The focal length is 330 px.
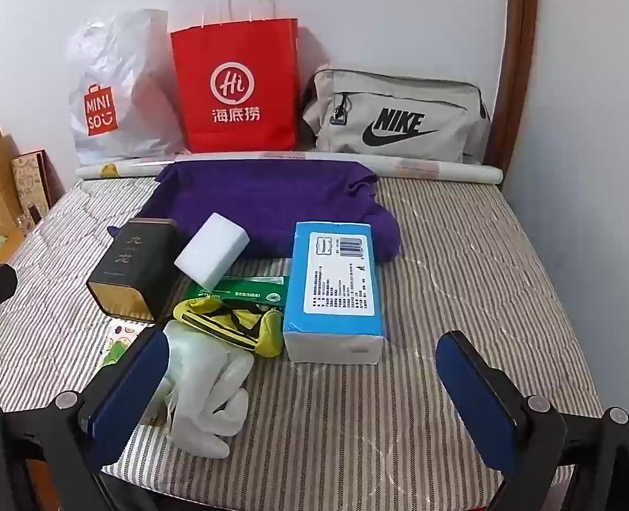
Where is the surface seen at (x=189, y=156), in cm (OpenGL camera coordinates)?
(-23.5, 18.6, -57.0)

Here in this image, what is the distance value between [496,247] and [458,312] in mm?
158

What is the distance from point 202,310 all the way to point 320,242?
0.146m

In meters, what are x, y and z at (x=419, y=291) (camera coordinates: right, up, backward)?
(0.128, -0.045, -0.390)

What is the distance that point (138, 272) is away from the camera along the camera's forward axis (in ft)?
1.042

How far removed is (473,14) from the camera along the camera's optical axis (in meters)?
0.519

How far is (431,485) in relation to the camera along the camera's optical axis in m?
0.224

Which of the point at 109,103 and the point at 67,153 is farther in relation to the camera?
the point at 67,153

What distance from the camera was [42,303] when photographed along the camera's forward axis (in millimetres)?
347

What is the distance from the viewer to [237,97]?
55.9 centimetres

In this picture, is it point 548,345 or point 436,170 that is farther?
point 436,170

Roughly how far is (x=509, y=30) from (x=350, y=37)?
38.0 cm

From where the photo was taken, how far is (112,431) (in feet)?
0.218

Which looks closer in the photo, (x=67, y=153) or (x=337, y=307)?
(x=337, y=307)

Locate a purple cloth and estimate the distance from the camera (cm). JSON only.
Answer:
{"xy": [264, 201], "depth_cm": 51.5}

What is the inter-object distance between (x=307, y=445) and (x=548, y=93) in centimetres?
74.0

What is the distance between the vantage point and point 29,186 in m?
0.729

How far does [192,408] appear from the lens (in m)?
0.237
